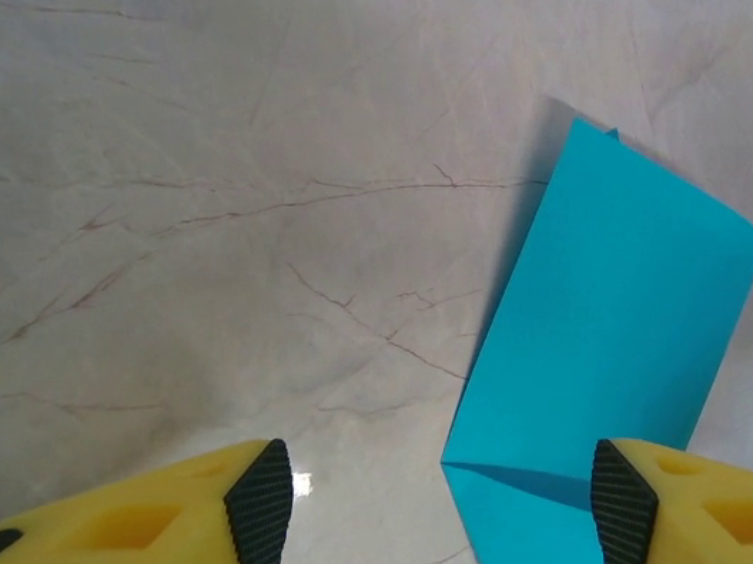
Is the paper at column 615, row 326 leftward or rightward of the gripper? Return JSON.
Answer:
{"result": "right"}
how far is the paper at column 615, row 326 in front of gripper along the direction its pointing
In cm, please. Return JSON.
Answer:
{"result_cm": 8.1}
